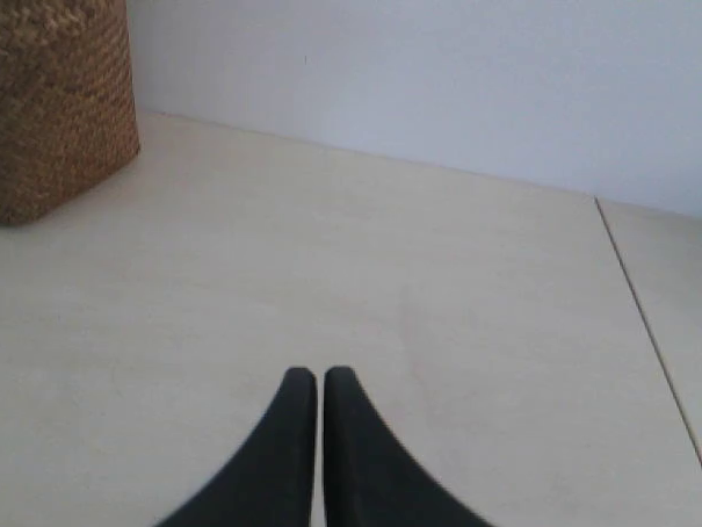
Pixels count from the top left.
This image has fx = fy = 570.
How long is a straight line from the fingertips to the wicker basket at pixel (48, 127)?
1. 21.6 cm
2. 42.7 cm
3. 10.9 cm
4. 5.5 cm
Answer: 2. 42.7 cm
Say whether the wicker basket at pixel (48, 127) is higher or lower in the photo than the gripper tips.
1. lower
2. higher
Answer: 2. higher
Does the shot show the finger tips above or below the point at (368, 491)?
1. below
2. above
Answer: 2. above
